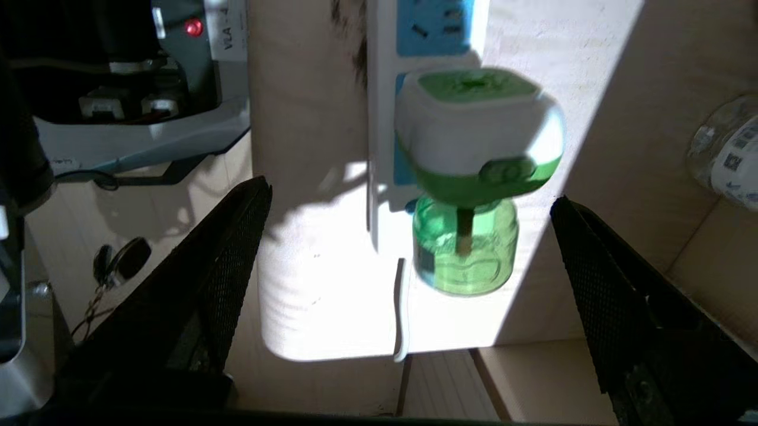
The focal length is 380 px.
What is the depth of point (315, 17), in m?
0.183
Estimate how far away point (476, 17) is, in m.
0.166
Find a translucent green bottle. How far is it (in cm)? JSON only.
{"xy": [462, 256], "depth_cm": 15.4}
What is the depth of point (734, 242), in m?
0.293
